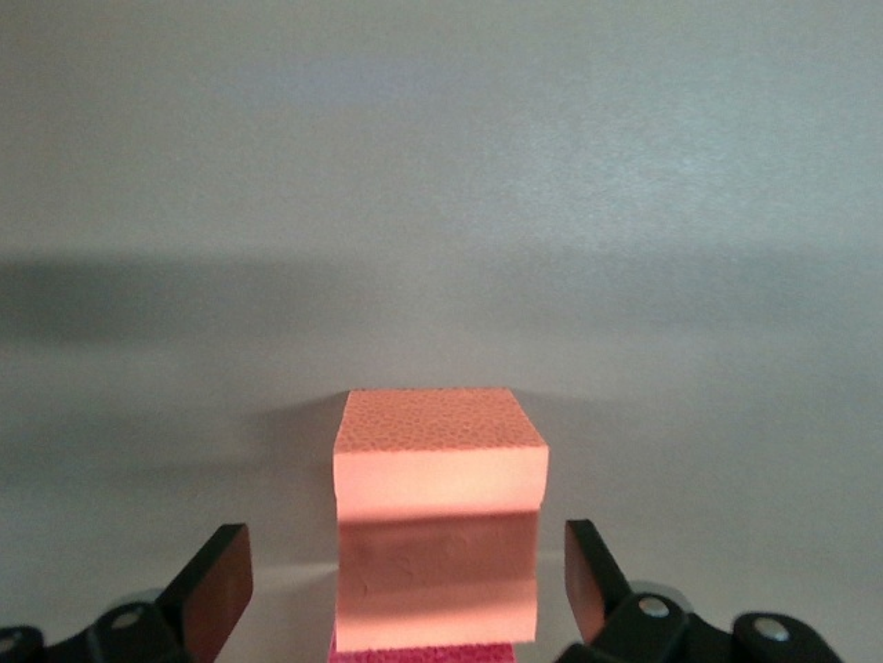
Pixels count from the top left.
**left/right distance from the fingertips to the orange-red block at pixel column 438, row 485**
Right by 0.9 centimeters

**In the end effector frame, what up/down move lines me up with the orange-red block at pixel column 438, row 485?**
Up by 2.2 centimeters

